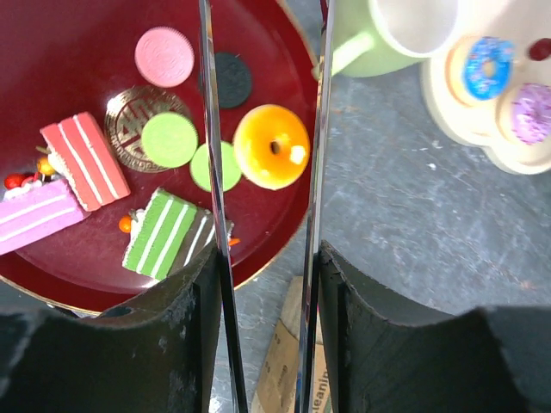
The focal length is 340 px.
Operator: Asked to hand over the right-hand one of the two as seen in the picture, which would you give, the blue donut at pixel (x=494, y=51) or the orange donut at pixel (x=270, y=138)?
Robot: the blue donut
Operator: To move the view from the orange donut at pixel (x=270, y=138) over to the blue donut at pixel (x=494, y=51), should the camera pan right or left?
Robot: right
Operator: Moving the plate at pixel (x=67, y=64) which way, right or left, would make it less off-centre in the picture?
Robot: right
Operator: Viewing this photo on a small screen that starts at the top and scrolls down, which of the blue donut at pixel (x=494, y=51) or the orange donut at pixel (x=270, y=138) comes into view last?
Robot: the orange donut
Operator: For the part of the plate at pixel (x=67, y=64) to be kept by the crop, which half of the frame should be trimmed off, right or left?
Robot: right
